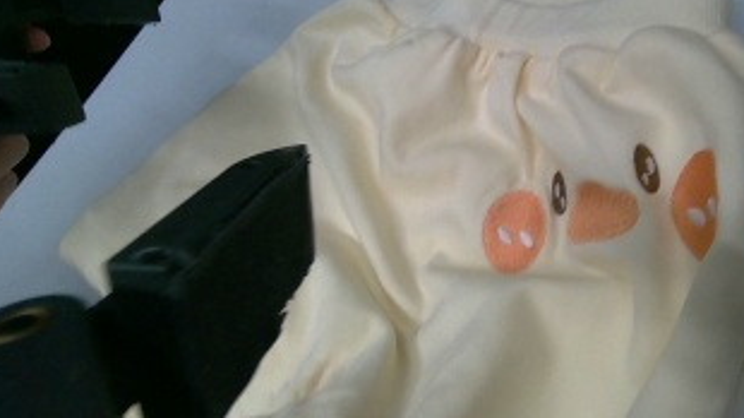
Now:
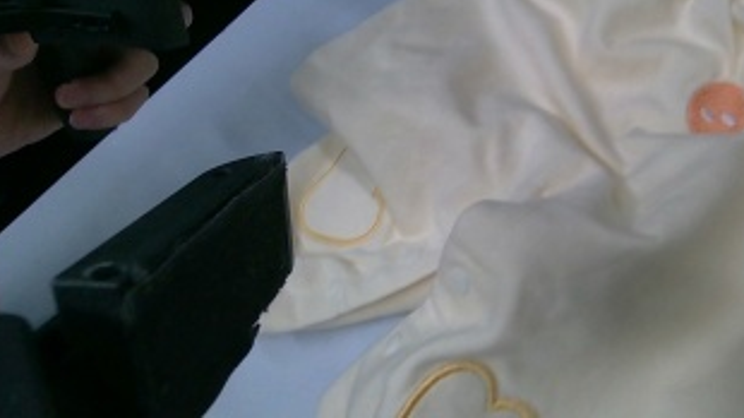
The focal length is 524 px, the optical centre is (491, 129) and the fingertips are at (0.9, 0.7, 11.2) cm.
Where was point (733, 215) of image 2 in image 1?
[512, 388]
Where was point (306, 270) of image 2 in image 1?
out of view
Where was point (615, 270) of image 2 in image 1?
out of view
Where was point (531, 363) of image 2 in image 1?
out of view
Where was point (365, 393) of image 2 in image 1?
out of view
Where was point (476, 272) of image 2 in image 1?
out of view
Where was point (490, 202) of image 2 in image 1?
out of view
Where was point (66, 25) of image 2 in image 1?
out of view
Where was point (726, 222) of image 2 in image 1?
[504, 399]
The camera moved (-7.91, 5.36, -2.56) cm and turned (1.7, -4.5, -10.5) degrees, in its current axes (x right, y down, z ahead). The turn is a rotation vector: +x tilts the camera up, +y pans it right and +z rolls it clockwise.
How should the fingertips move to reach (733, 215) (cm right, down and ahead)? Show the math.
In image 1: (512, 388)
Lens distortion: small
With the camera's turn undone = (512, 388) rotated by (-1.7, 4.5, 10.5) degrees = (504, 412)
Parallax in x = 504 − 733 = -229 px
Pixels from centre = 504 − 491 = 13 px
Depth = (focal length × move right − pixels from centre × move ahead) / parallax = (524 × (-7.91) − 13 × (-2.56)) / (-229) = (-4144.84 − (-33.28)) / (-229) = -4111.56 / (-229) = 18.0 cm
Right of the camera = (x − centre x) × depth / focal length = (733 − 491) × 18.0 / 524 = 8.3 cm
Down from the camera = (y − centre y) × depth / focal length = (215 − 129) × 18.0 / 524 = 3.0 cm
From the fingertips = (right, down, depth) − fingertips = (8.3, 3.0, 18.0) − (0.9, 0.7, 11.2) = (7.4, 2.3, 6.8) cm
Would the fingertips close on that exact spot? no
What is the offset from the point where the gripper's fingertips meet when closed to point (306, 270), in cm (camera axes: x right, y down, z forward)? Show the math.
In image 1: out of view, so can't triangulate
Depth by eye ≈ 25.2 cm
Right of the camera = (x − centre x) × depth / focal length = (306 − 491) × 25.2 / 524 = -8.9 cm
Down from the camera = (y − centre y) × depth / focal length = (270 − 129) × 25.2 / 524 = 6.8 cm
From the fingertips = (right, down, depth) − fingertips = (-8.9, 6.8, 25.2) − (0.9, 0.7, 11.2) = (-9.8, 6.1, 14.0) cm
Would the fingertips close on that exact spot? no
